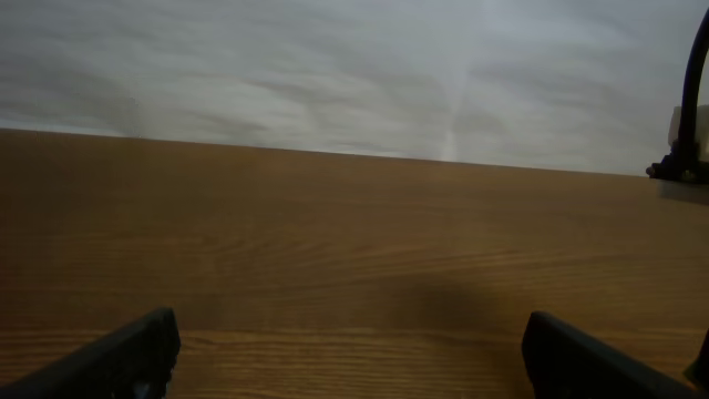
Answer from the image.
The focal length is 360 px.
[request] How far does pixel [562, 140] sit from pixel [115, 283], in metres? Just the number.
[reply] 0.732
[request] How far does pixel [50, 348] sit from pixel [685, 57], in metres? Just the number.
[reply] 0.938
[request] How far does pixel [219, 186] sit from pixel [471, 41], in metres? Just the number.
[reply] 0.446
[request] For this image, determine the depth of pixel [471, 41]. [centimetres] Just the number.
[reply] 56.7
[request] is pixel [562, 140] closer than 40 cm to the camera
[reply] No.
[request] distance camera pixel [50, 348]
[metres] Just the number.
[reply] 0.264
